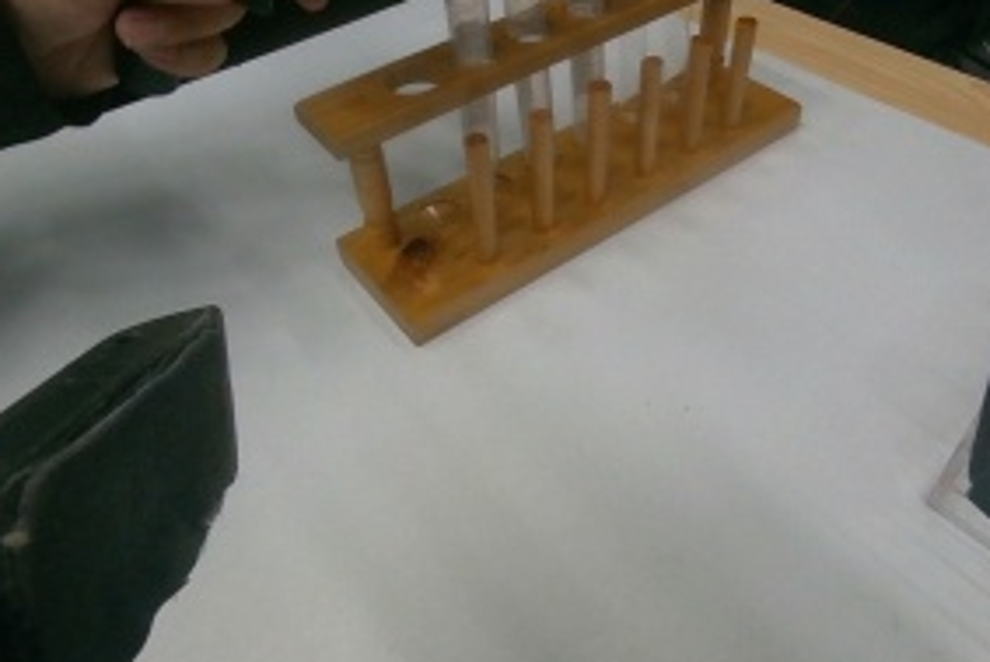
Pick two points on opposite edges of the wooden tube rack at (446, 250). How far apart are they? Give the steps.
Real size: about 19.3 cm
Edges: (364, 220), (751, 57)
Size in pixels = sqrt((751 - 364)^2 + (220 - 57)^2) = 420 px
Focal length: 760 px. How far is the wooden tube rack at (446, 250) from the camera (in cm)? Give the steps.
Depth = focal length * real size / size in pixels = 760 * 19.3 / 420 = 34.9 cm
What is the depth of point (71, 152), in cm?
43.5
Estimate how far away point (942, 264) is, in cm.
32.7
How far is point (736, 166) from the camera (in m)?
0.386
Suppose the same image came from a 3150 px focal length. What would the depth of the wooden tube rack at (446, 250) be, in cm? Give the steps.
Depth = focal length * real size / size in pixels = 3150 * 19.3 / 420 = 144.8 cm
